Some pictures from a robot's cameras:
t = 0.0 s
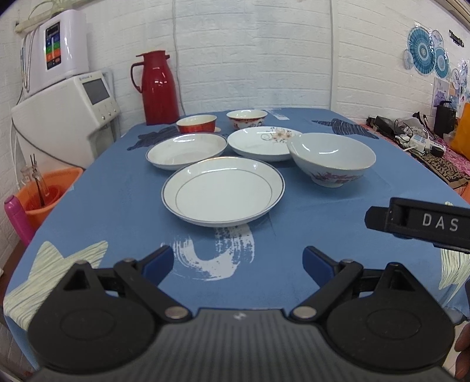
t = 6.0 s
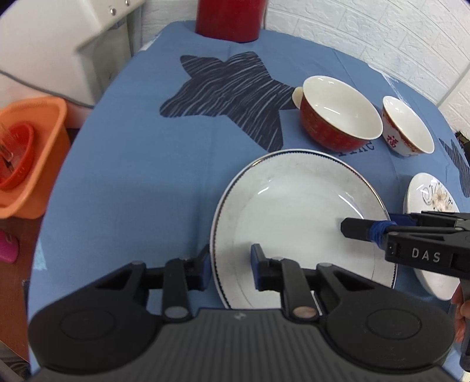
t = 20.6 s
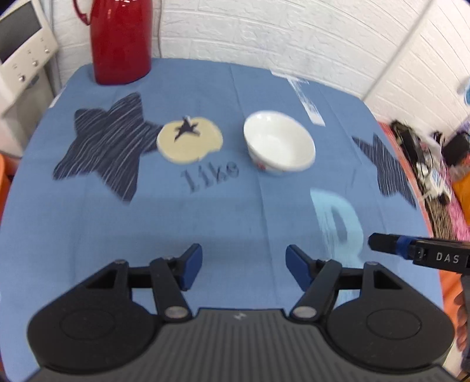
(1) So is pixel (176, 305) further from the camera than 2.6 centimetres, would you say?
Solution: yes
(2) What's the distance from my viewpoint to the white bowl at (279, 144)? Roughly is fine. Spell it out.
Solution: thirty-five centimetres
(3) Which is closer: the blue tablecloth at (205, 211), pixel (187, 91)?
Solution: the blue tablecloth at (205, 211)
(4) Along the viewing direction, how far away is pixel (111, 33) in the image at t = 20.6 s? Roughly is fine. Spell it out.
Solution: twenty-six centimetres
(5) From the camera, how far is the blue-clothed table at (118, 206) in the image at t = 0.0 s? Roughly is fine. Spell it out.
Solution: thirty-two centimetres
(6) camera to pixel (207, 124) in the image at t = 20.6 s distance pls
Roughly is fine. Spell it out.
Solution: thirty-five centimetres
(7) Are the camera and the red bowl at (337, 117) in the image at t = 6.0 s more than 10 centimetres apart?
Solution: yes
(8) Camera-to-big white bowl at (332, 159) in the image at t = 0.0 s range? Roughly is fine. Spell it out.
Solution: thirty-eight centimetres
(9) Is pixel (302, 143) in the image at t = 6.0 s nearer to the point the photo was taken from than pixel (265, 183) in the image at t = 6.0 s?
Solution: no
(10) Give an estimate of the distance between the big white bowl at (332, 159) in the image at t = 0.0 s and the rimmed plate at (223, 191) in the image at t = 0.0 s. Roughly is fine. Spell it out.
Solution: twenty-one centimetres
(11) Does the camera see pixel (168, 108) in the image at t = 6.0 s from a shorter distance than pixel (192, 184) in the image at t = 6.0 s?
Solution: no
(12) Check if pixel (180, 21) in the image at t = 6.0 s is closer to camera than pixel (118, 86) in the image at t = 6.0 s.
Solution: no
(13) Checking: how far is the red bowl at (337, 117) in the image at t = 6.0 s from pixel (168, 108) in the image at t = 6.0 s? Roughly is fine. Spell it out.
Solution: twenty-two centimetres
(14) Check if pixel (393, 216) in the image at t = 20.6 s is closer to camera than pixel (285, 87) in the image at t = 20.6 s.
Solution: yes
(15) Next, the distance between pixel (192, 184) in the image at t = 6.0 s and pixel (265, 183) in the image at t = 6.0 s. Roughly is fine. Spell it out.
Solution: seven centimetres
